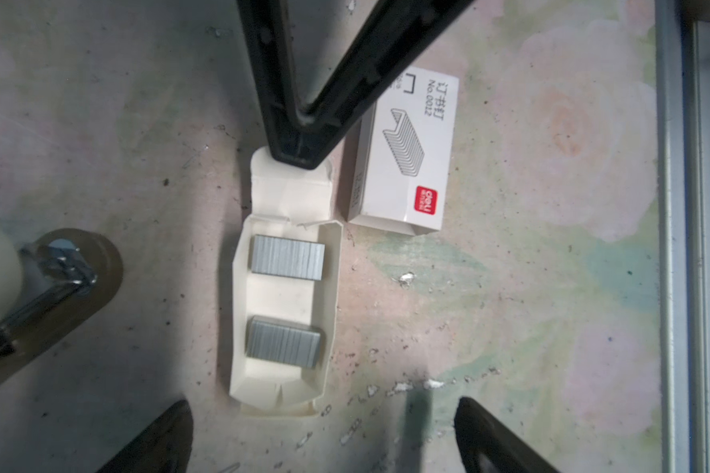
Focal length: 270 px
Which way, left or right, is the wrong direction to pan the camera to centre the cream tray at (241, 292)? right
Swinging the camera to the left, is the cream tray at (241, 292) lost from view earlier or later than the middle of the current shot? later
